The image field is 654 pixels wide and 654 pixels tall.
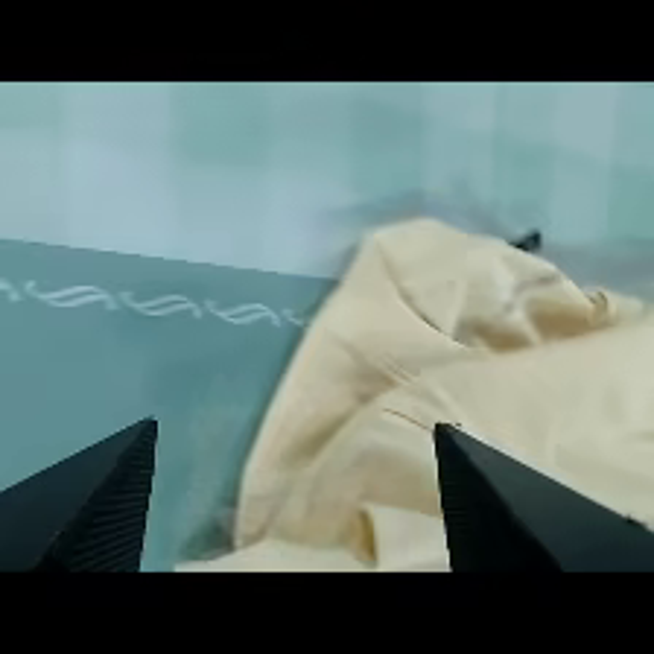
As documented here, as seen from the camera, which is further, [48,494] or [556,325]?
[556,325]

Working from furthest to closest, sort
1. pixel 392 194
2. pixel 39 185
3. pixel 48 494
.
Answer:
pixel 392 194, pixel 39 185, pixel 48 494

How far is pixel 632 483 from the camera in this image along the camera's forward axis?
1.325 ft

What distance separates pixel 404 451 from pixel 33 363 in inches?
6.90

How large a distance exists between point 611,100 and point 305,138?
0.181 metres

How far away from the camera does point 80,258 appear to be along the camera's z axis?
0.881 ft

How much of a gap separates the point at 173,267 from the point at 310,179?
0.071 metres

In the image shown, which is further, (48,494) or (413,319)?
(413,319)

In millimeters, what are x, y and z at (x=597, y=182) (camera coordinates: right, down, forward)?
(156, -83, 374)

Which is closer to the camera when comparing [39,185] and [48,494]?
[48,494]

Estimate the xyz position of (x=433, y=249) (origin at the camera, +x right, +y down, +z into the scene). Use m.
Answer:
(0.062, -0.043, 0.335)

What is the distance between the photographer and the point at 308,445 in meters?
0.319

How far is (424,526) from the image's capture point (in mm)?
351

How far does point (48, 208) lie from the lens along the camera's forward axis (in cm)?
26.1

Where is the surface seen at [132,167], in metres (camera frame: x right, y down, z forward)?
(-0.067, -0.066, 0.272)

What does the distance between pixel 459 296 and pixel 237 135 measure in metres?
0.134

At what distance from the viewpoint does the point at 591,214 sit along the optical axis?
37.4 centimetres

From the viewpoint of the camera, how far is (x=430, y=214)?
33.2cm

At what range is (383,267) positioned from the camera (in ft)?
1.066

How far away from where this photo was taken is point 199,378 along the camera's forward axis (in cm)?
29.4

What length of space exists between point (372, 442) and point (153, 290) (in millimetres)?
127

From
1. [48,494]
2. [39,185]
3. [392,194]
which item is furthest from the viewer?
[392,194]

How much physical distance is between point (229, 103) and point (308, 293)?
86 millimetres
